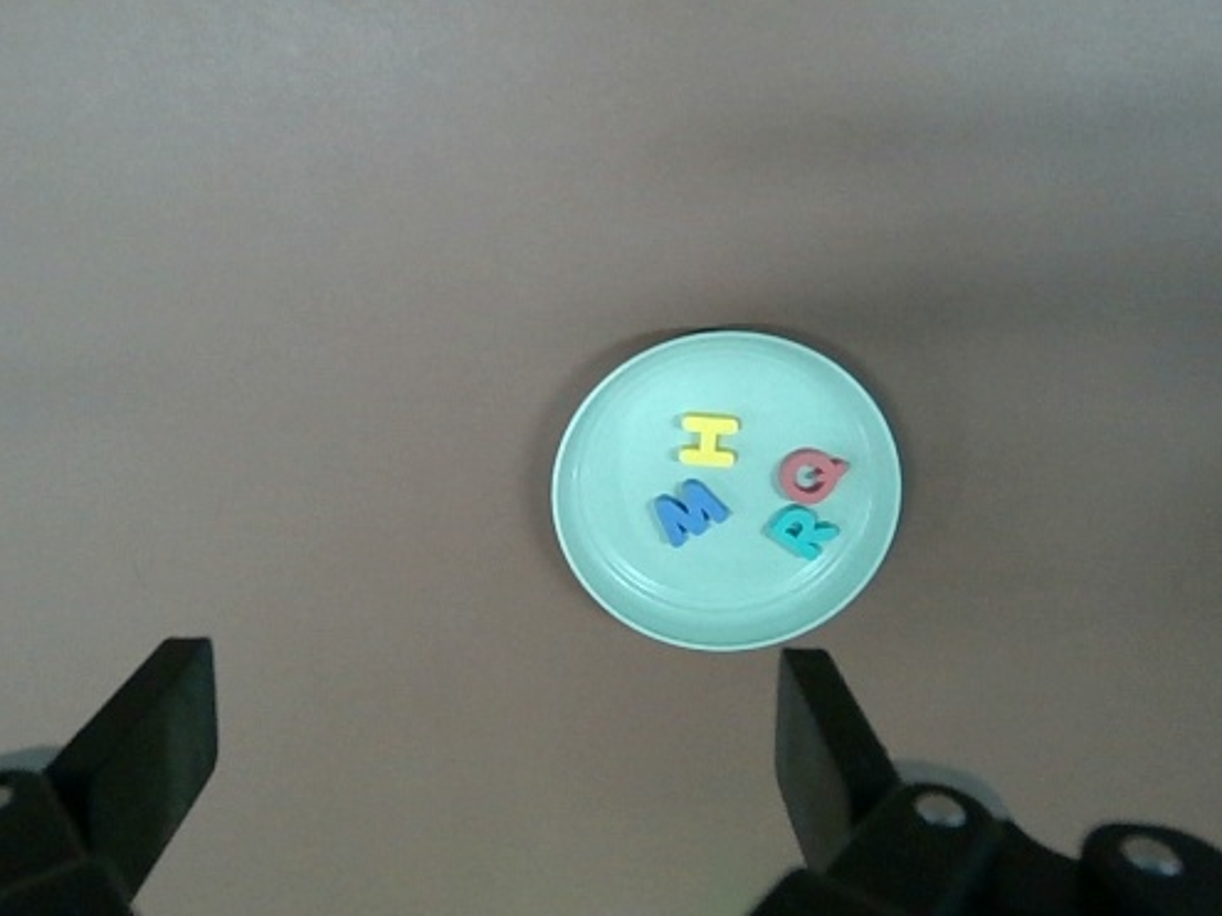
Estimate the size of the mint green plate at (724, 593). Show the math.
Physical size ≈ 19.8 cm
Opposite edges: (554, 491), (899, 491)
Apparent size = 899 − 554 = 345 px
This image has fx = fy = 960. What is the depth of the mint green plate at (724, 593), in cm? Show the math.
Distance from the camera = focal length × physical size / apparent size = 960 × 19.8 / 345 = 55.1 cm
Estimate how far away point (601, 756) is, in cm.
62.6
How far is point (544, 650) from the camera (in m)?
0.608
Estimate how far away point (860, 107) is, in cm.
51.7
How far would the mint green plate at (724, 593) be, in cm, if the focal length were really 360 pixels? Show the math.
Distance from the camera = focal length × physical size / apparent size = 360 × 19.8 / 345 = 20.7 cm
